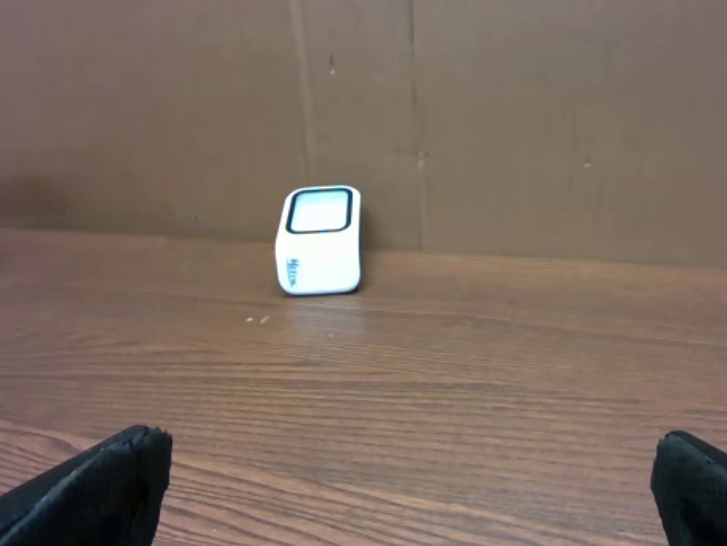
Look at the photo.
Out of the brown cardboard wall at x=544, y=115 and the spot at x=127, y=120, the one further from the camera is the spot at x=127, y=120.
Out of the spot at x=660, y=458 and the scanner at x=321, y=237, the one further from the camera is the scanner at x=321, y=237.
Looking through the camera, the spot at x=279, y=105 is about 0.643m away.
Seen from the camera, of the spot at x=509, y=513 and the spot at x=226, y=432 the further one is the spot at x=226, y=432.
In this image, the depth of the spot at x=238, y=306 is roughly 0.559m.
Straight-line distance, the brown cardboard wall at x=544, y=115 to the scanner at x=321, y=237: 0.276m.
Looking through the camera, the spot at x=138, y=482 is about 0.091m away.
Between the spot at x=509, y=513 and the spot at x=127, y=120, the distance is 0.703m.
